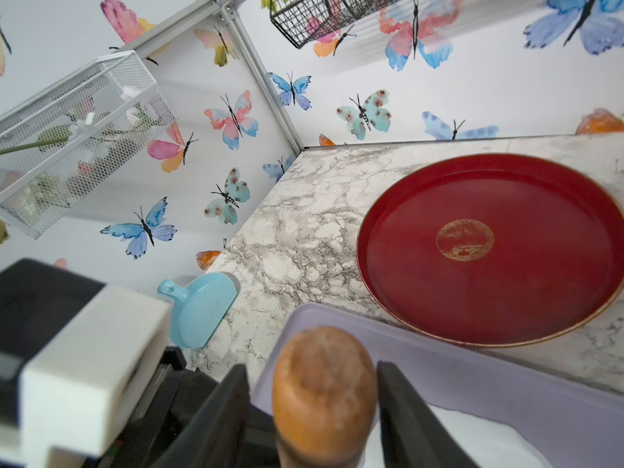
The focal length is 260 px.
### Up or down in the image to point at the purple tray at (584, 426)? Tell me briefly.
Down from the camera's view.

### is the purple tray at (584, 426) on the gripper's right side
Write 1 for yes and 0 for no.
1

### How long is a straight line from the fingertips to the red round tray at (495, 249)? Tell me briefly.
Roughly 13.8 inches.

### In the direction the gripper is pointing, how far off is the purple tray at (584, 426)? Tell me briefly.
2.7 inches forward.

